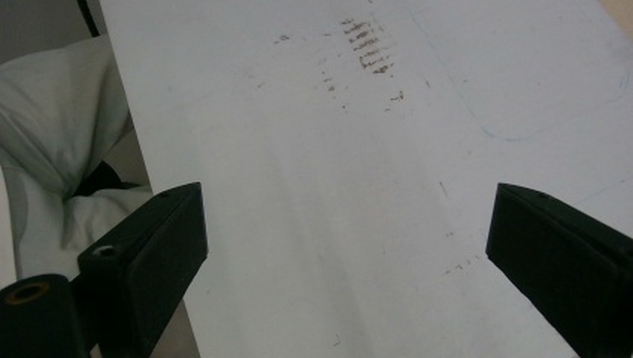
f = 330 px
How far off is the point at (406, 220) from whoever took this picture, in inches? 10.9in.
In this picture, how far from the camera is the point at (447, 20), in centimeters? 34.0cm.
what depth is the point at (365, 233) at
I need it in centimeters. 27.3cm.
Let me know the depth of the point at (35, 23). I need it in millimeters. 1091mm.
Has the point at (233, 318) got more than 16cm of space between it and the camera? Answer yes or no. Yes.
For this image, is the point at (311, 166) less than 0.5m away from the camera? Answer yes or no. Yes.
